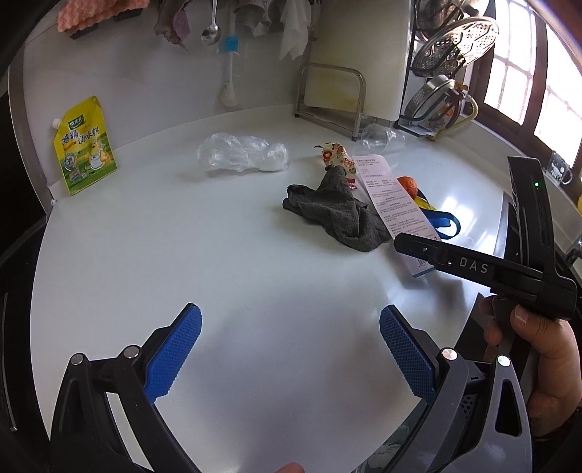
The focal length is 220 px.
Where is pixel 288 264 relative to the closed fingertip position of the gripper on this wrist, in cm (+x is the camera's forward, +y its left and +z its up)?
(7.8, 0.2, 1.5)

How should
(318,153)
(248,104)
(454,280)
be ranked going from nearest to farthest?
(454,280), (318,153), (248,104)

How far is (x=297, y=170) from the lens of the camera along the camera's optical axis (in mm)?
338

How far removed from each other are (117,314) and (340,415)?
205 millimetres

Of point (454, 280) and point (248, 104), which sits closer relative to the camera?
point (454, 280)

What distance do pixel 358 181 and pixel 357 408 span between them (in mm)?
296

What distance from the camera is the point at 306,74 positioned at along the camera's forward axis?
46.5 cm

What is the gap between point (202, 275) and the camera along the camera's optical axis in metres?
0.192

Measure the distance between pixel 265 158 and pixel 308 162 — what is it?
84 mm

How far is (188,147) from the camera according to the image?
1.295ft

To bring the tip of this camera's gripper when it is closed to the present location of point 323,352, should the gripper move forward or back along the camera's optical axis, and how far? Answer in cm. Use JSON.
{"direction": "forward", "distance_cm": 2.2}

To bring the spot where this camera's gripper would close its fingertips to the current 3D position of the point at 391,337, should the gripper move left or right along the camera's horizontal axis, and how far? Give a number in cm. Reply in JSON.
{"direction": "right", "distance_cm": 4.9}

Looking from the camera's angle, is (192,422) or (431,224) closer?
(192,422)

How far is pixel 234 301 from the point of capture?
178mm

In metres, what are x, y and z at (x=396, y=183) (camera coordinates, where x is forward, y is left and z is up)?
(0.269, -0.141, 0.080)

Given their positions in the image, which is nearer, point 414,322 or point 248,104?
point 414,322

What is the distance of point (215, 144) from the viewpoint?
0.291m

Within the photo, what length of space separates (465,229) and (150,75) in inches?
25.34

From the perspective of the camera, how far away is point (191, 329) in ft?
0.316

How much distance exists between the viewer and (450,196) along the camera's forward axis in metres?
0.338

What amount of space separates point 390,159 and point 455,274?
0.338m

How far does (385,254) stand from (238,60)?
50.8cm

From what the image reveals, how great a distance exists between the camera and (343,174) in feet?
0.874

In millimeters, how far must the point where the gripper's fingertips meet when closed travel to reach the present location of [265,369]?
59

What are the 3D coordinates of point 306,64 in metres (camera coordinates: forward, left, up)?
(0.440, -0.041, 0.463)

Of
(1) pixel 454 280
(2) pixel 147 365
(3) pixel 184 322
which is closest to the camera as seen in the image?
(2) pixel 147 365

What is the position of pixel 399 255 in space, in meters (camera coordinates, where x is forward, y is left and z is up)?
(0.226, -0.121, -0.013)
